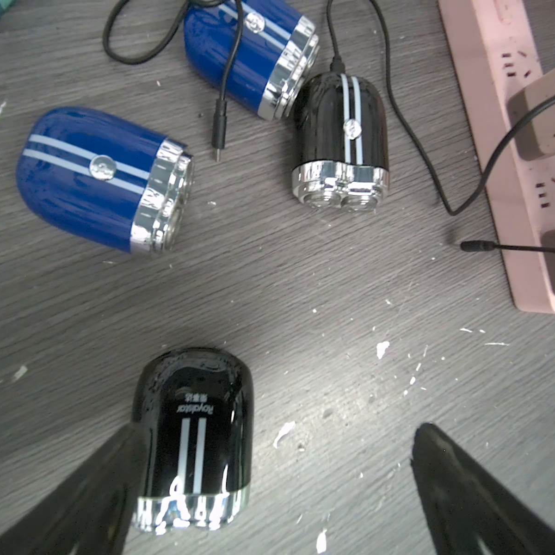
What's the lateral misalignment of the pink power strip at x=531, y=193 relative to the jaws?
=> Right by 168 mm
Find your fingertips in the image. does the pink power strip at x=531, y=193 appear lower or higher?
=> Higher
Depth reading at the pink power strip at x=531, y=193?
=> Around 203 mm
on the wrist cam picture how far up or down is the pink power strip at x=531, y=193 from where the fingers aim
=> Up by 37 mm
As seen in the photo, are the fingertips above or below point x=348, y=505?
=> Above
